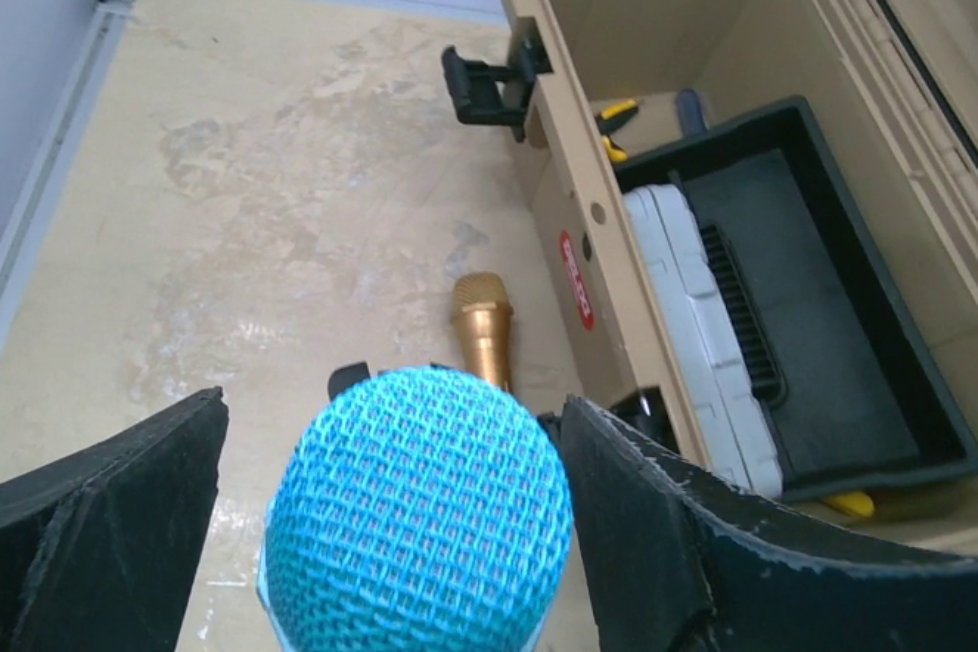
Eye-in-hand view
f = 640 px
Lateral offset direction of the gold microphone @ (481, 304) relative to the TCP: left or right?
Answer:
right
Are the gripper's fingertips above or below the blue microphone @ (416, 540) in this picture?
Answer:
above
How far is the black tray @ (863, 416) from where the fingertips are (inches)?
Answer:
about 16.8 in
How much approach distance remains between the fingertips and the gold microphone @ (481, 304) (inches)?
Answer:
about 9.2 in
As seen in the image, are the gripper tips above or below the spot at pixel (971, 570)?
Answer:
above
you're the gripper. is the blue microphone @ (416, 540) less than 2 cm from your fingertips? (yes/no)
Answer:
no
